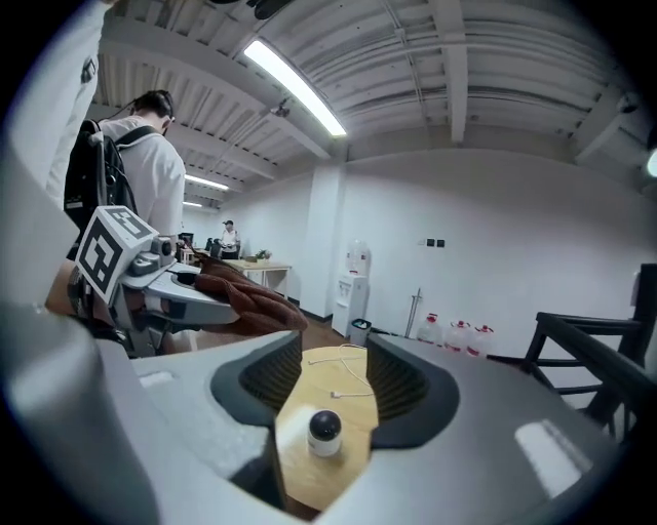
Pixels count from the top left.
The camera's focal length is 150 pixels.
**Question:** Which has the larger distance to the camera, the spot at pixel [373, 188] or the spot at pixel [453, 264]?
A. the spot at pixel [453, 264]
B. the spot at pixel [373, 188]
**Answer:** B

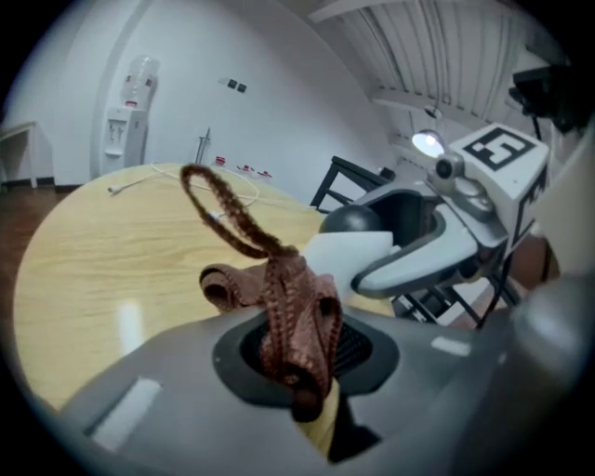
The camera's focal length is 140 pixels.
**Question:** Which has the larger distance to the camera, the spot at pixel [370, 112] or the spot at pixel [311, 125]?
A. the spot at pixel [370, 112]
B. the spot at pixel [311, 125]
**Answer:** A

